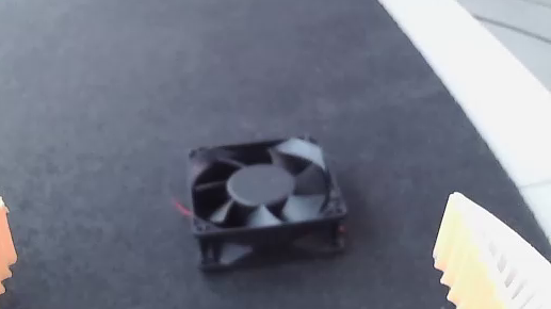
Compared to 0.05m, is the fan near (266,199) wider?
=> Yep.
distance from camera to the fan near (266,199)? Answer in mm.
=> Approximately 363mm.
